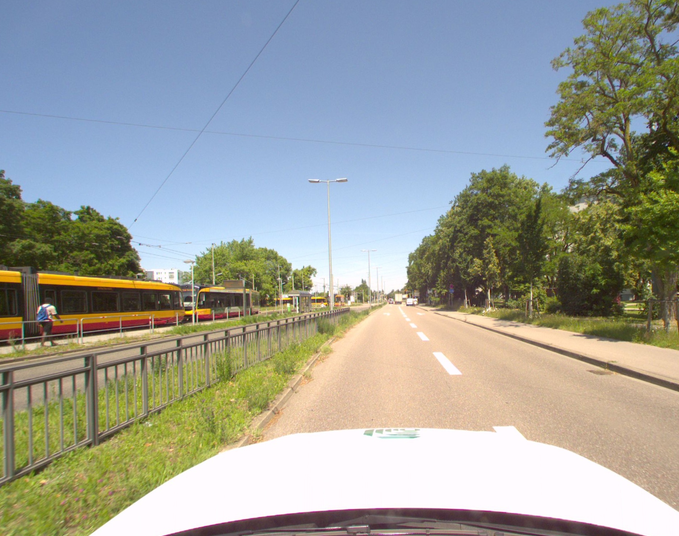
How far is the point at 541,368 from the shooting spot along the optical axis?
677 centimetres

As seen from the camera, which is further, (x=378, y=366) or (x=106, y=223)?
(x=106, y=223)

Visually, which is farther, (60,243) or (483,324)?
(60,243)

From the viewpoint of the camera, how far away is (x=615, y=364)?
642 cm

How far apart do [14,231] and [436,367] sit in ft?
162

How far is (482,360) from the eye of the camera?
26.3ft

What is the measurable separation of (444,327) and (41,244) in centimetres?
4482

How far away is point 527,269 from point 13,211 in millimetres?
48991

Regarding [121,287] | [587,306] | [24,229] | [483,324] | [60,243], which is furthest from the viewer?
[60,243]

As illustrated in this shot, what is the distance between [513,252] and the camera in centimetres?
3695

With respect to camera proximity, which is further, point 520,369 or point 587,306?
point 587,306

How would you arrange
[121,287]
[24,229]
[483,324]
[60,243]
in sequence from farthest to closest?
[60,243] > [24,229] > [121,287] > [483,324]

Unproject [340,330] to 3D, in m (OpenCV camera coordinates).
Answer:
(0.15, 2.74, 15.31)

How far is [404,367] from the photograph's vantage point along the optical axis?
7.45 meters

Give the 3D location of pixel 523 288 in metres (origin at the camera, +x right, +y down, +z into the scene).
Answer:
(19.00, 1.98, 33.32)

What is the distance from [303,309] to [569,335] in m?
36.5

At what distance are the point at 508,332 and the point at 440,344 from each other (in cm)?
427

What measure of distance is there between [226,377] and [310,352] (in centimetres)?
335

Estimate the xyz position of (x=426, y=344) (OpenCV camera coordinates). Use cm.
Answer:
(293, 250, 1110)

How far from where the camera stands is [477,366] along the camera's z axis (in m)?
7.31

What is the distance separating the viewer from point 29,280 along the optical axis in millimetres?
19198

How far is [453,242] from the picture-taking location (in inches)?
1622

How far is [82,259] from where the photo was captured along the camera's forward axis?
157ft
